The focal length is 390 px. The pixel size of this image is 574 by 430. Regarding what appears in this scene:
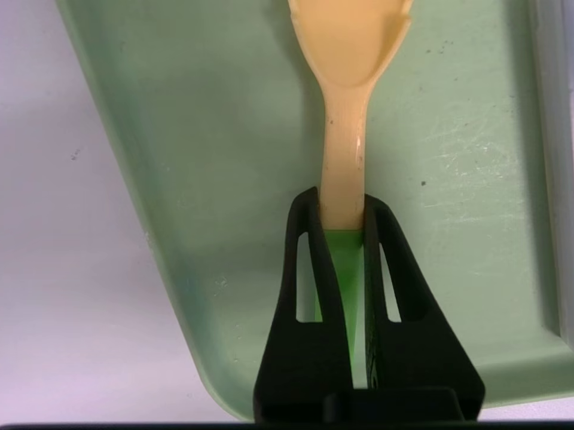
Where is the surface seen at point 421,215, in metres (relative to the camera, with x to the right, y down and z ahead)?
(0.045, 0.000, 0.126)

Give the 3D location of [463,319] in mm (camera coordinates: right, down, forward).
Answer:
(66, 39, 139)

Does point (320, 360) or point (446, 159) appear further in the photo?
point (446, 159)

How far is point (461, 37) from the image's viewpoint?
10.7cm

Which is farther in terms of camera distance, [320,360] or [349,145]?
[349,145]

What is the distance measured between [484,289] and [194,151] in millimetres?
111

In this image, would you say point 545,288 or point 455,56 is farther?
point 545,288

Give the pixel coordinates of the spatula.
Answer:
(344, 143)

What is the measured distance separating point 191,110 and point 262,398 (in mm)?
83

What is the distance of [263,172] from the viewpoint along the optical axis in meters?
0.125

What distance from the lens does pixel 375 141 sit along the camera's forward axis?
0.119 m

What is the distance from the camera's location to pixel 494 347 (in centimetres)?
14.2

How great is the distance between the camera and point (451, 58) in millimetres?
109

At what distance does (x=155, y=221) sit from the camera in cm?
13.3

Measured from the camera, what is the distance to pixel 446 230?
127 mm

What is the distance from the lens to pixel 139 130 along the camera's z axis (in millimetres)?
123

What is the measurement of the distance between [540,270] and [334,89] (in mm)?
95

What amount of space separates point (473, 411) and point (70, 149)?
137mm
